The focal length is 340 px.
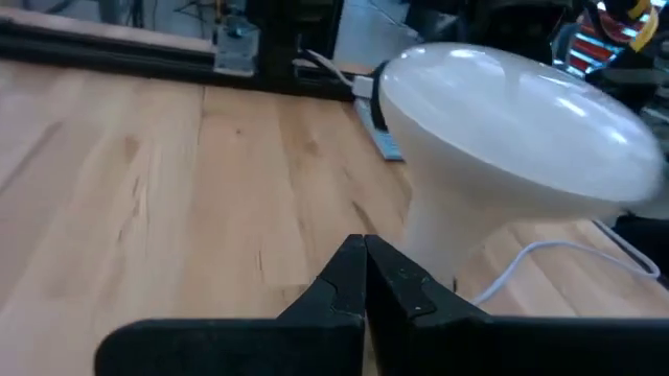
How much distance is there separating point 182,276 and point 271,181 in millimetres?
125

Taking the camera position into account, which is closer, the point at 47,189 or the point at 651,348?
the point at 651,348

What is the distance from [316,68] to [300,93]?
61 mm

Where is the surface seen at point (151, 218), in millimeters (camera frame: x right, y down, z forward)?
(-141, 21, 255)

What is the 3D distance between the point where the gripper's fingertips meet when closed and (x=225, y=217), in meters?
0.19

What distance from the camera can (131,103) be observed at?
0.37 m

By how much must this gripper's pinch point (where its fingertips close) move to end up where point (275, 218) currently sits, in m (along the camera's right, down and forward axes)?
(-0.062, 0.004, 0.176)

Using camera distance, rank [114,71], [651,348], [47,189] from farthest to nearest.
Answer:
[114,71], [47,189], [651,348]

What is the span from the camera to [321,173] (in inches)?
13.80

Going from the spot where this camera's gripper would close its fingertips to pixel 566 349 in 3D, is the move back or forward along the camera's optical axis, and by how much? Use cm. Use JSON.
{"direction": "back", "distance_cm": 7.3}

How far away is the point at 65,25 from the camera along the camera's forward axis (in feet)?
1.46

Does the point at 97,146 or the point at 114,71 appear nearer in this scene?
the point at 97,146

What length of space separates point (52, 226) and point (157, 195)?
6.9 cm

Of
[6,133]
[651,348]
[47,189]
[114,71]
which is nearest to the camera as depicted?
[651,348]

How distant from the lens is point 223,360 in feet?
0.12

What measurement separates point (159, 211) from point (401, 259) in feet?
0.78

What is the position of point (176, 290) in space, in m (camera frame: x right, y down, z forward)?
(-0.103, 0.064, 0.215)

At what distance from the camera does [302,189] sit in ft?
1.06

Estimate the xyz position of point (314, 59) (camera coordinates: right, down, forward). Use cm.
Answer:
(-3.5, -19.7, 50.2)

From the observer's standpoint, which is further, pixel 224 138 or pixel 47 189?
pixel 224 138

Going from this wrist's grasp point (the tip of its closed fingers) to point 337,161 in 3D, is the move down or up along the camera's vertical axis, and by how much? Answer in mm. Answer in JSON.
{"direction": "up", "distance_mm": 52}

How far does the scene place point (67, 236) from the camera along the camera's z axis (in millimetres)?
227

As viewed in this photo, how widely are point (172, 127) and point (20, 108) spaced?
0.14 m

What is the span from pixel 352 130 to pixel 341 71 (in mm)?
126

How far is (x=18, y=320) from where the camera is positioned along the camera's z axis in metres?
0.18

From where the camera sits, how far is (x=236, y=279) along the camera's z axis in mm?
232

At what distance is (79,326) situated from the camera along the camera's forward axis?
0.608 feet
